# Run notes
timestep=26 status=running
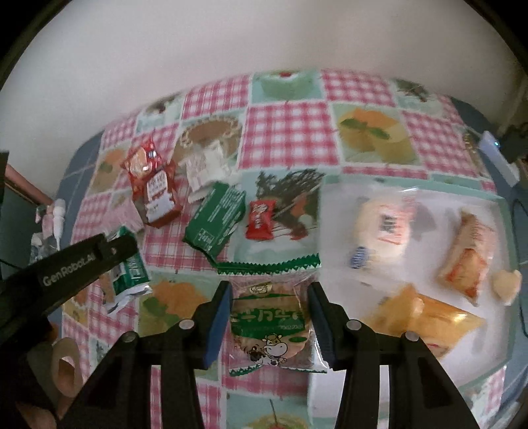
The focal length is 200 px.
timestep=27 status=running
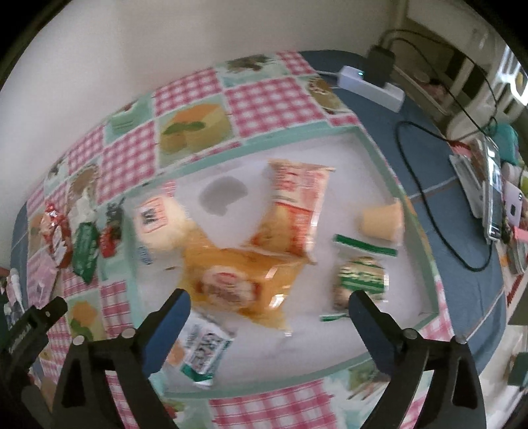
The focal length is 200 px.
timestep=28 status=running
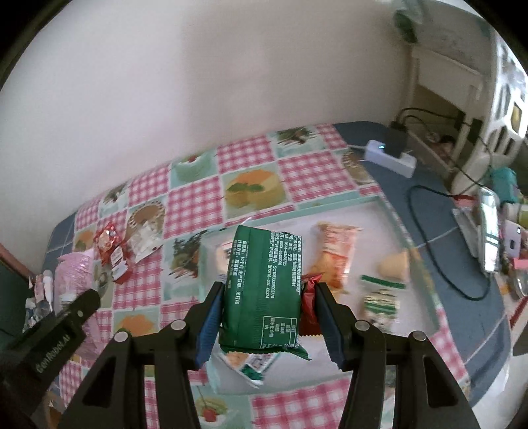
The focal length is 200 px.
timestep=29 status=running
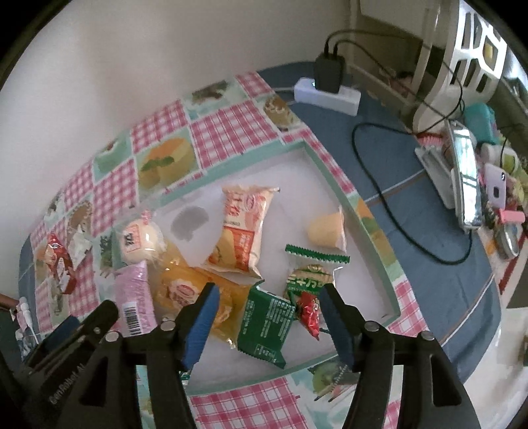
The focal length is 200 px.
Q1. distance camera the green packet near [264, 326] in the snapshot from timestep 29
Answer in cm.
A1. Approximately 15.8cm

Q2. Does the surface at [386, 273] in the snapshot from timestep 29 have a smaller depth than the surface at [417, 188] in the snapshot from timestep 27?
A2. Yep

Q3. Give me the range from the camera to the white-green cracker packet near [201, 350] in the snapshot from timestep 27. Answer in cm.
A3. Approximately 14.6cm

